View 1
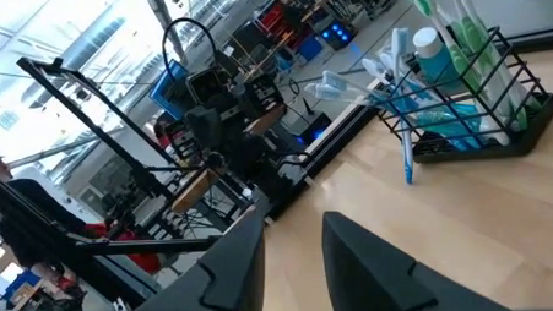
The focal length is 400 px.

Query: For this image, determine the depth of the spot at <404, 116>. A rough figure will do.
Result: 472 mm.
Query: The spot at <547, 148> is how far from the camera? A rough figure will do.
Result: 363 mm.
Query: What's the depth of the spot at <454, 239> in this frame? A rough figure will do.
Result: 363 mm.
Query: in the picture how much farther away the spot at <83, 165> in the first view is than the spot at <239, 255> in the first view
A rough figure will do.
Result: 5055 mm.
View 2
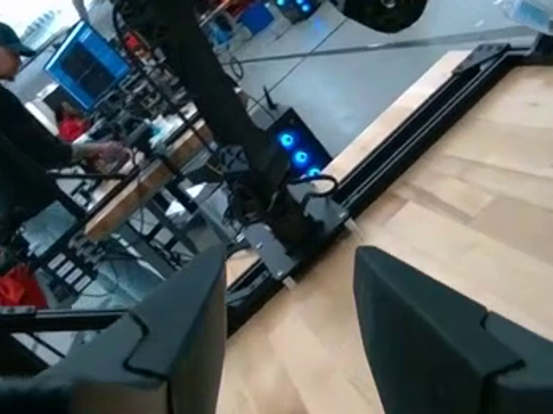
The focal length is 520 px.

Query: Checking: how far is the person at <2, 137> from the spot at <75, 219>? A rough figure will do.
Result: 404 mm.
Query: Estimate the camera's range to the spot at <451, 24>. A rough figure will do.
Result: 3287 mm.
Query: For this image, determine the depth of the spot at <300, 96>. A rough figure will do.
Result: 4287 mm.
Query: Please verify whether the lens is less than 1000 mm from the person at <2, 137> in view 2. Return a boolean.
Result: False
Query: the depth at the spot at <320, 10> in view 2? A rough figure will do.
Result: 6081 mm.
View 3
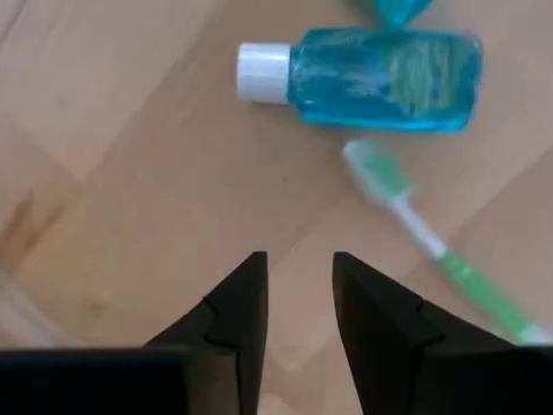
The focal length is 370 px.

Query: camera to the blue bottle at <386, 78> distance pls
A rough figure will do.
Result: 134 mm.
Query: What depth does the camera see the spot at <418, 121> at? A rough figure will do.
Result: 138 mm.
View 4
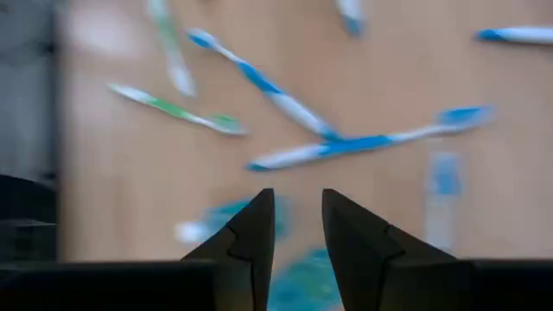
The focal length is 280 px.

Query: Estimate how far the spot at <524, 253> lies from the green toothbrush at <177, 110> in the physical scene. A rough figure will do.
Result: 296 mm.
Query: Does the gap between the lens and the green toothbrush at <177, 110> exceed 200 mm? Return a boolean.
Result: True
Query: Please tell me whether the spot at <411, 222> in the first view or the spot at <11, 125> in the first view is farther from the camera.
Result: The spot at <11, 125> in the first view.
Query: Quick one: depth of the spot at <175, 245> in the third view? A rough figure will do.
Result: 178 mm.
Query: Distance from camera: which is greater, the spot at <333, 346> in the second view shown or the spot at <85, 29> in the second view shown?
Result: The spot at <85, 29> in the second view shown.
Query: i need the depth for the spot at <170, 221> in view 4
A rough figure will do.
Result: 262 mm.
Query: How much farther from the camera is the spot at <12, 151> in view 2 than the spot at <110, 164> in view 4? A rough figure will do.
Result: 1493 mm.
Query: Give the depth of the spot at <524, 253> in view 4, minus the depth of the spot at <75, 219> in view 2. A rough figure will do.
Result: -1792 mm.
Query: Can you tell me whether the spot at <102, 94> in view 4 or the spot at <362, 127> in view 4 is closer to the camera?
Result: The spot at <362, 127> in view 4.
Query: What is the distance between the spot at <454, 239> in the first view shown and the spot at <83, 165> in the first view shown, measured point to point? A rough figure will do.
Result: 5482 mm.
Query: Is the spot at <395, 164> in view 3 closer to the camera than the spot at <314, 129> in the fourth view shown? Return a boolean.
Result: True
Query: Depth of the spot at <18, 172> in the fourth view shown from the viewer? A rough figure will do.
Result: 317 mm.
